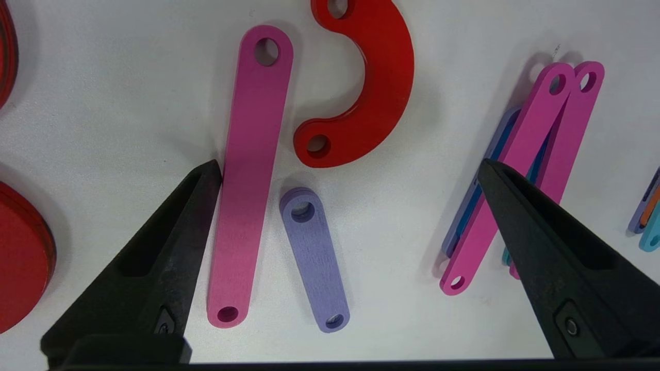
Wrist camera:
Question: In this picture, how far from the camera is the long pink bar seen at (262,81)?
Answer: 11.4 cm

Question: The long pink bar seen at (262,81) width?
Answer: 1.7 cm

